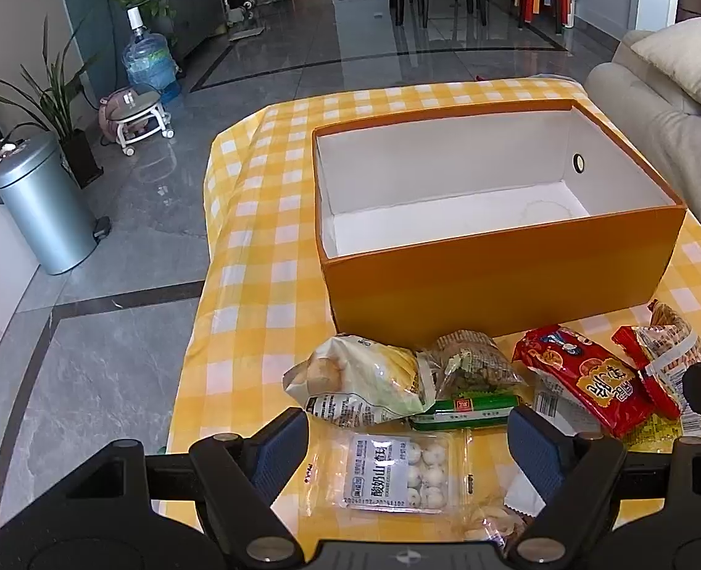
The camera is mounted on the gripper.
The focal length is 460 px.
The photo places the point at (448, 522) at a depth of 27.7 cm.
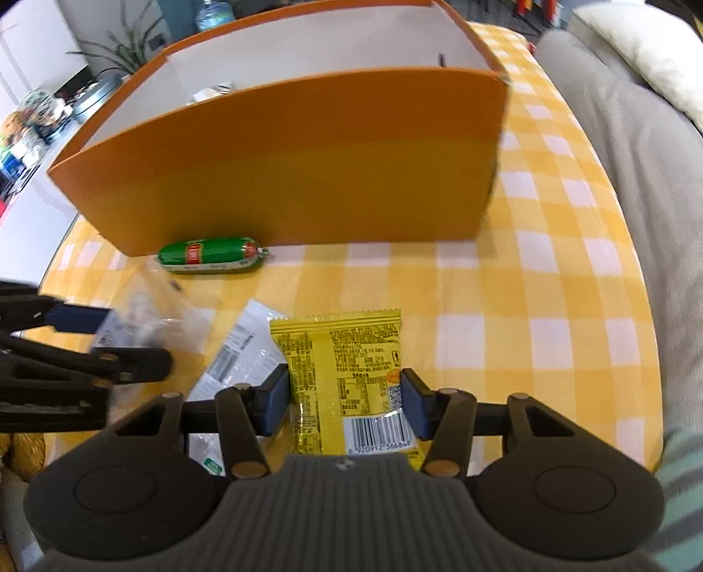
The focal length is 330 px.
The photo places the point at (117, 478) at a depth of 4.5 cm.
